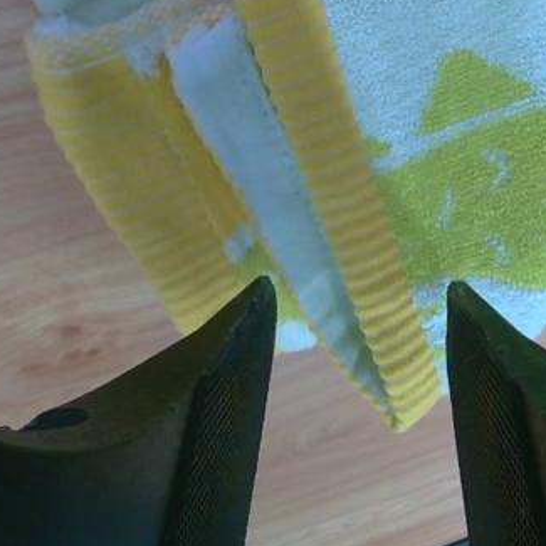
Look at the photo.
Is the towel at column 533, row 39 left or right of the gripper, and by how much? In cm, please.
3.4 cm to the right

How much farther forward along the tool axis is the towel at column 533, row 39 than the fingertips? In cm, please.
2.7 cm

